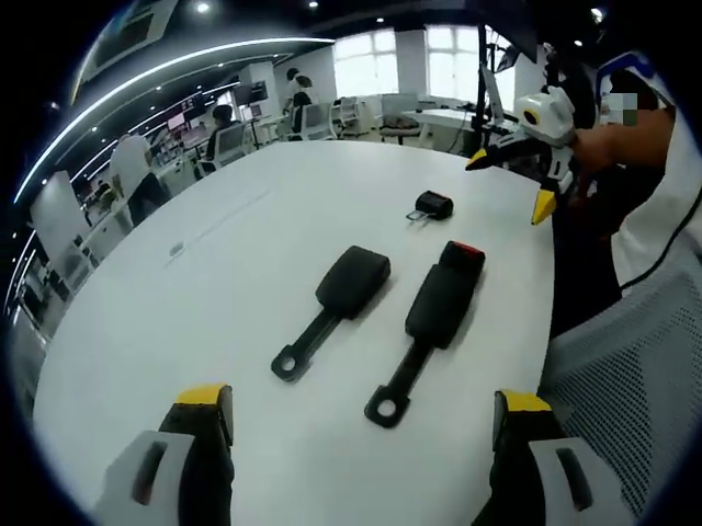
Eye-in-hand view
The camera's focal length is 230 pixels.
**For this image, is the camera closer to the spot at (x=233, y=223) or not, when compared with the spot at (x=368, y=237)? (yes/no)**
No.

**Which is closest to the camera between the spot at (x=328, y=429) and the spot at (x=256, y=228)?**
The spot at (x=328, y=429).

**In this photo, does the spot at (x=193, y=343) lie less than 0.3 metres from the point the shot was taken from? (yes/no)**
Yes.

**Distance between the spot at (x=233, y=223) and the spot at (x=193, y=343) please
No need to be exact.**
0.24 metres.

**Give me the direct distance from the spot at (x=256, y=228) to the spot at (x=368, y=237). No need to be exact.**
0.18 metres.

